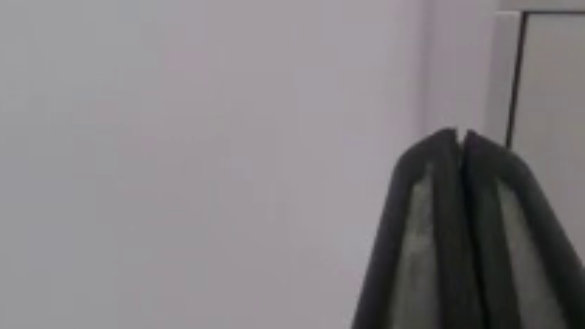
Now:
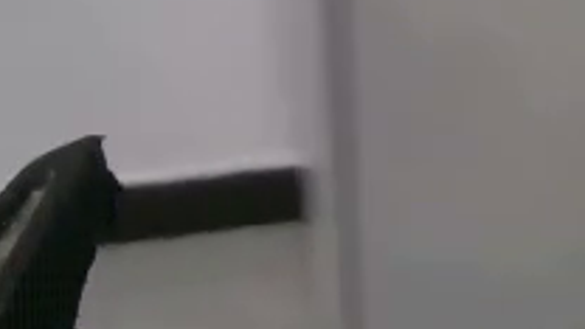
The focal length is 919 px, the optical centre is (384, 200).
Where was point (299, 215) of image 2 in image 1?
out of view
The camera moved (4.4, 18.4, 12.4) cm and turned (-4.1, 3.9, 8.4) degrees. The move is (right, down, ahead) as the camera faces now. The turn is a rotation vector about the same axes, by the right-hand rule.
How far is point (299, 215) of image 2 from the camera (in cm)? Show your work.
Match in image 1: out of view, so can't triangulate
Depth ≈ 69.9 cm
